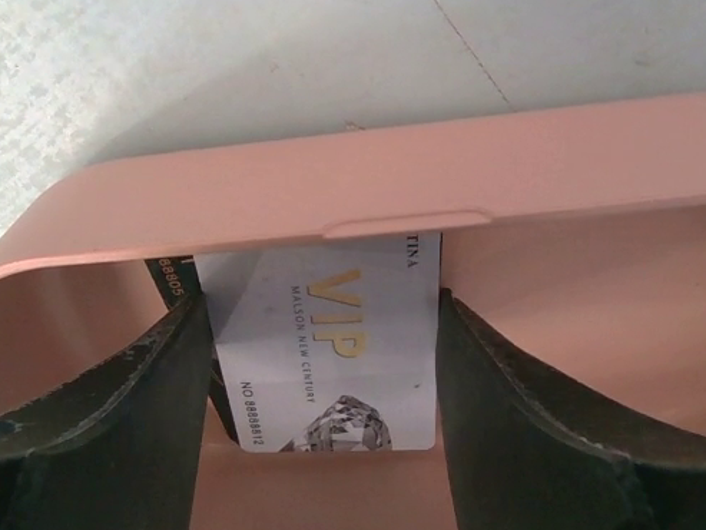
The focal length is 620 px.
camera distance pixel (307,353) minus pixel (118,65) - 3.0 cm.
deeper of pixel (109,416) and pixel (50,108) - Pixel (50,108).
camera depth of pixel (500,188) - 9.7 cm.
Euclidean distance pixel (109,416) to pixel (380,365) - 8.5 cm.
pixel (380,365) range from camera - 15.4 cm.
pixel (632,394) camera distance - 17.0 cm.
